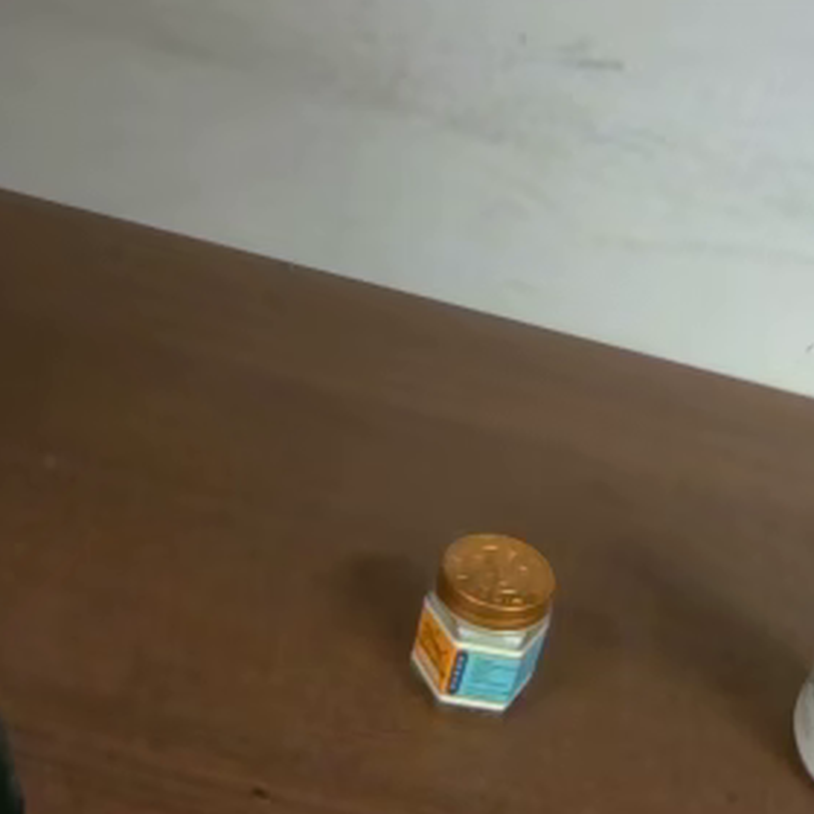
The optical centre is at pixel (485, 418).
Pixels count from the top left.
Prompt: Give the small gold-lidded jar's coordinates in the camera frame, in cm, with axes x right, y down, z forward.
Response: 0.0, 6.6, 30.2

